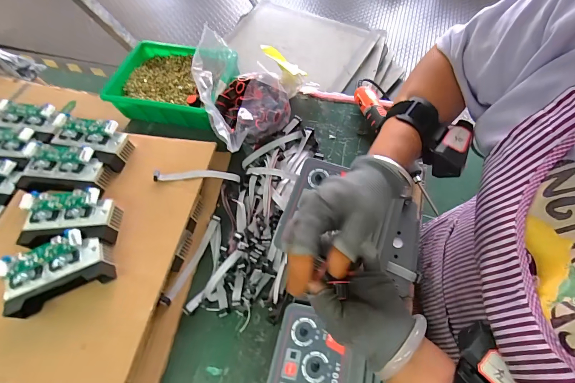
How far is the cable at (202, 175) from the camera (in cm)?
54.0
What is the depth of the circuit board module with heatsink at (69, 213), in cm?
47.2
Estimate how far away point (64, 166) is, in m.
0.49
